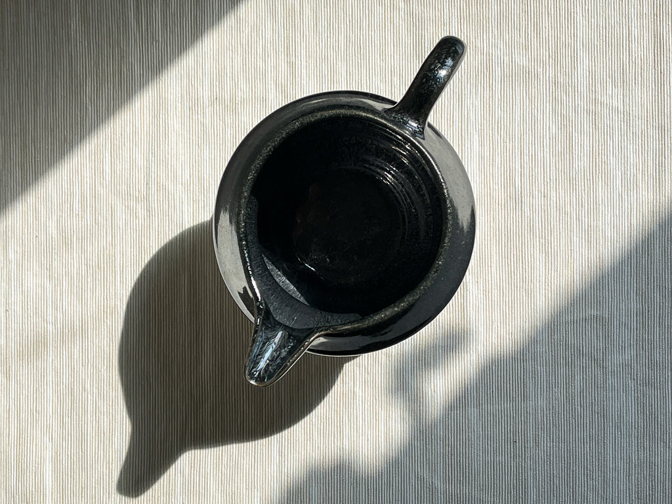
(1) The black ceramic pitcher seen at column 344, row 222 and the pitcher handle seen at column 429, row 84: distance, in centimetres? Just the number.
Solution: 8.2
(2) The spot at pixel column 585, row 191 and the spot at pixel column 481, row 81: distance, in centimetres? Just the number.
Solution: 7.5
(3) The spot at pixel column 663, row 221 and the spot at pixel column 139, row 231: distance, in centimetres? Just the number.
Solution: 25.9
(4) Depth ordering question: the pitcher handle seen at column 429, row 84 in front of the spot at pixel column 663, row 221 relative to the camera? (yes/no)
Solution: Yes
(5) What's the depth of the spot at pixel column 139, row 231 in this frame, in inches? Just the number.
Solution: 19.9
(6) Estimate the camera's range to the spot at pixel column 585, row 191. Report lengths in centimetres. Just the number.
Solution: 50.1
